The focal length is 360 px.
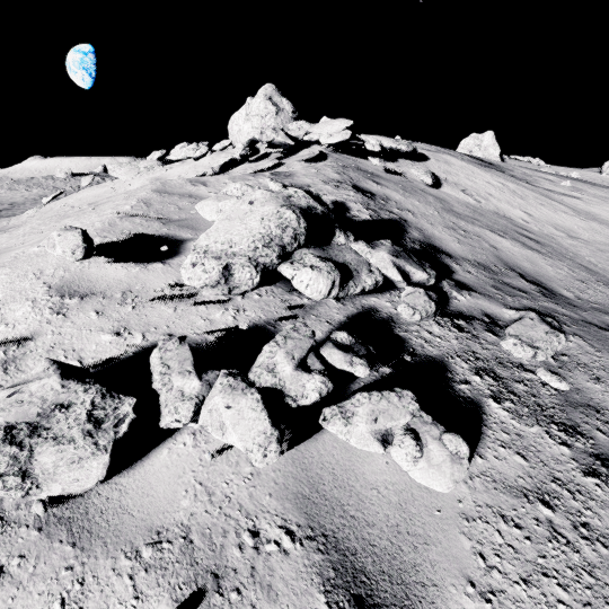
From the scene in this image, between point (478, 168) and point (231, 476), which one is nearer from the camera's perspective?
point (231, 476)

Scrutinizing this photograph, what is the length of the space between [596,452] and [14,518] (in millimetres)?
3991

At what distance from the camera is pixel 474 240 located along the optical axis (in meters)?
6.95

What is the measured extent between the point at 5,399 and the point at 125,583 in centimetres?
123

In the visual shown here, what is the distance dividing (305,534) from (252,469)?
0.50 m

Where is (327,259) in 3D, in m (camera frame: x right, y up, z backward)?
(0.25, 0.47, -3.73)

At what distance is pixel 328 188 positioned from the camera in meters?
7.65

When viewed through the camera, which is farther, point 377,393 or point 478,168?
point 478,168

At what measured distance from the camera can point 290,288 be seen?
4297 millimetres

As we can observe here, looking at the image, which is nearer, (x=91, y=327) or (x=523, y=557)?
(x=523, y=557)

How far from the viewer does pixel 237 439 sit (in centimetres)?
220

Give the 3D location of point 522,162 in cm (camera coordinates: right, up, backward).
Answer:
(2028, 1316, -3270)

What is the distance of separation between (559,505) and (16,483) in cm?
330

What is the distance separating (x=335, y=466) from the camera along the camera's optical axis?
2.42 m

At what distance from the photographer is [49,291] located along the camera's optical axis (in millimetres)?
3715

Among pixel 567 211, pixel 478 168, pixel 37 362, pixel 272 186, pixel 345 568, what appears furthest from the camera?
pixel 478 168

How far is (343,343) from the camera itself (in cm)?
306

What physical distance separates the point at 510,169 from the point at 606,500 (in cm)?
1877

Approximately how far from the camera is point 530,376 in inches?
138

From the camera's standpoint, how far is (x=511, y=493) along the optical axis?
2.41m

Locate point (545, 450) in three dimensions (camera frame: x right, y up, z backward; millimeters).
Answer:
(1882, -1136, -2753)

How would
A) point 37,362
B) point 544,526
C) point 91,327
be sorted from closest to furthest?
point 544,526
point 37,362
point 91,327

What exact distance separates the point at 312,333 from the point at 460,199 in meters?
9.88
